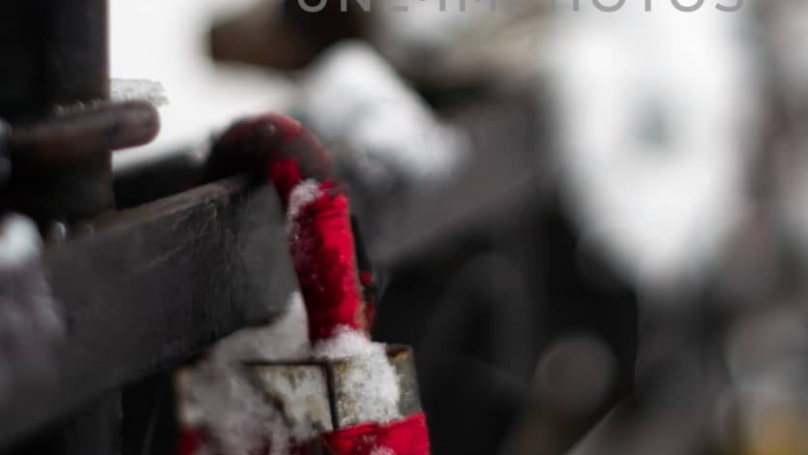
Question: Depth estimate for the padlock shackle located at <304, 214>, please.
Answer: around 13.2 inches

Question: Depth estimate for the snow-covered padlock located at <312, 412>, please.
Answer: around 12.9 inches

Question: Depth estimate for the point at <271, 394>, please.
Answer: around 13.2 inches

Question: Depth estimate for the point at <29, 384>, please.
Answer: around 12.1 inches

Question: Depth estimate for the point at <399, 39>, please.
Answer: around 19.0 inches

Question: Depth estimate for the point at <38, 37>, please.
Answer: around 13.1 inches

